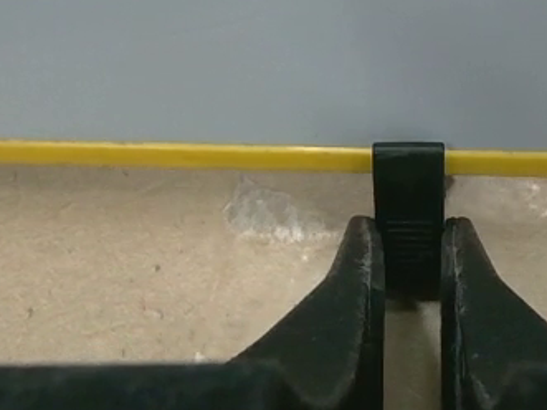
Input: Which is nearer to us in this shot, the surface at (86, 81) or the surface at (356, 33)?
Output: The surface at (356, 33).
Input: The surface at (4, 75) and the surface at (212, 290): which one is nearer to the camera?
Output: The surface at (4, 75).
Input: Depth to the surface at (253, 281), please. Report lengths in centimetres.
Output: 15.9 cm.
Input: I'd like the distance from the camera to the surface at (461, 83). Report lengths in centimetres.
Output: 11.7 cm.
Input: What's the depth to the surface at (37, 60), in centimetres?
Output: 13.5 cm.
